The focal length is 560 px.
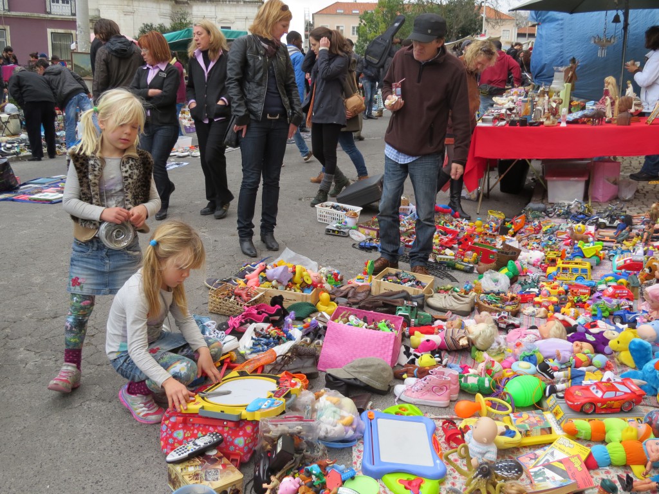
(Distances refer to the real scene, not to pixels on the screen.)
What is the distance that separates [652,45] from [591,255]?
4.34 meters

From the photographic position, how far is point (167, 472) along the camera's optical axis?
2523 mm

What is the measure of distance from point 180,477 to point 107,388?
1051 mm

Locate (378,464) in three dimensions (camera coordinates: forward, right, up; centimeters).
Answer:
(241, 21, -94)

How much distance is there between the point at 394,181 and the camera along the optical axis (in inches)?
184

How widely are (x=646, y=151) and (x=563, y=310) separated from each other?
3.58m

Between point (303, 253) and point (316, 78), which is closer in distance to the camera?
point (303, 253)

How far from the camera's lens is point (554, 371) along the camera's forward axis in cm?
322

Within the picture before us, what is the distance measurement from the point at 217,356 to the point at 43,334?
4.60ft

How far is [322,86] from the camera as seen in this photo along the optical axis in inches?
262

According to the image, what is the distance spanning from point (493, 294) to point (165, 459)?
8.91ft

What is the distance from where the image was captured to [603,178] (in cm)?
705

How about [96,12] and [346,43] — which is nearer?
[346,43]

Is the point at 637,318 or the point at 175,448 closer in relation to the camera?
the point at 175,448

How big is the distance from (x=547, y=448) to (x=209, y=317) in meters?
2.35

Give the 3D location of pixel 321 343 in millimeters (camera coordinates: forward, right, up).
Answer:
(3625, -52, -626)

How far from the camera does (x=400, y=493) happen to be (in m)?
2.31

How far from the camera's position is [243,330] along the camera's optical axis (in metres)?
3.75

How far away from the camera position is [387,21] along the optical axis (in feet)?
160

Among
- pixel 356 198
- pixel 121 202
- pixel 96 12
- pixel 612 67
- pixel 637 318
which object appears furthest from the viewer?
pixel 96 12

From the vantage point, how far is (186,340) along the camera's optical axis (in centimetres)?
302

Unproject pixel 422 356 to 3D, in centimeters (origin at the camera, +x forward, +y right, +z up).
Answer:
(339, 57, -67)

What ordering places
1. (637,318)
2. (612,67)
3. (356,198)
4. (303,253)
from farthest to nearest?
(612,67), (356,198), (303,253), (637,318)
